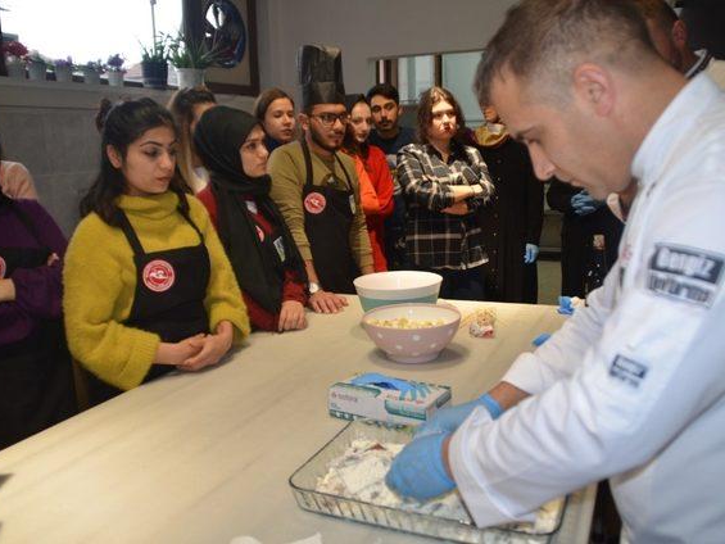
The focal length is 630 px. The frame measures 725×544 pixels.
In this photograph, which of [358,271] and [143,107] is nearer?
[143,107]

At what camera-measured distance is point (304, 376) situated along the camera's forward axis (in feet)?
4.63

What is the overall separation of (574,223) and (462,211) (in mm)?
778

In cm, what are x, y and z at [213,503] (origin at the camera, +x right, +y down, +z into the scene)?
(-22, 34, 92)

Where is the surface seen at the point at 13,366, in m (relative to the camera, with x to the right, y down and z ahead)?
(-0.89, 0.24, 1.61)

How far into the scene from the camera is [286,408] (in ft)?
4.08

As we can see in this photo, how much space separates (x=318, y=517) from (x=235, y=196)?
1252 millimetres

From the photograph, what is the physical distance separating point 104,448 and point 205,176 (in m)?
1.42

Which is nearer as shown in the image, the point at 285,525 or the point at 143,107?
the point at 285,525

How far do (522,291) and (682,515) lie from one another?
2.75 m

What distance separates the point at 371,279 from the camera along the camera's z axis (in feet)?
6.24

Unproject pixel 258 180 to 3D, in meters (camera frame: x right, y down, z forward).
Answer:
(-0.33, -0.29, 2.00)

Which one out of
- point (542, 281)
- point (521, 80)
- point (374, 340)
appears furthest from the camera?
point (542, 281)

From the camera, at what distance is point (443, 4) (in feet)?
15.1

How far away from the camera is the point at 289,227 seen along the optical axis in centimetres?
232

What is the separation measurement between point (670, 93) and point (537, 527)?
1.86 feet

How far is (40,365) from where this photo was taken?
65.7 inches

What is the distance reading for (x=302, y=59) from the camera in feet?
9.39

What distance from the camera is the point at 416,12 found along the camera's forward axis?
15.5 ft

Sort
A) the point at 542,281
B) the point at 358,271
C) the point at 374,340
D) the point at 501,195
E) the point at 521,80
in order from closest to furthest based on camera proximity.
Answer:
1. the point at 521,80
2. the point at 374,340
3. the point at 358,271
4. the point at 501,195
5. the point at 542,281

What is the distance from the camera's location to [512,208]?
335 centimetres

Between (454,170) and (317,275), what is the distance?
0.86 meters

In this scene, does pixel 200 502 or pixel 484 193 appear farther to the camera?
pixel 484 193
